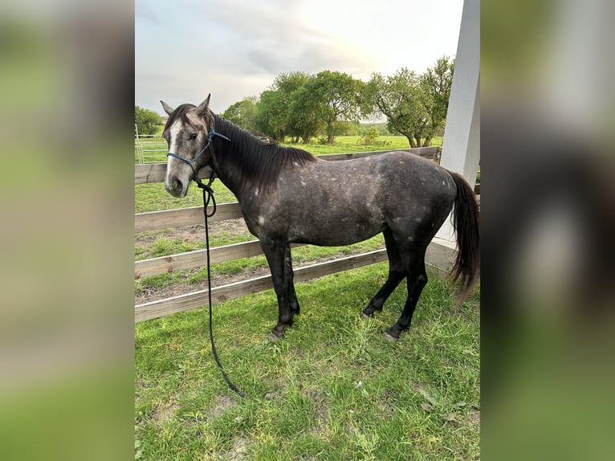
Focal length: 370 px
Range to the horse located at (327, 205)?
2.30 m
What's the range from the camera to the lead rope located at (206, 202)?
2.28 m
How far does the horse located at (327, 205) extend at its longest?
2.10 m
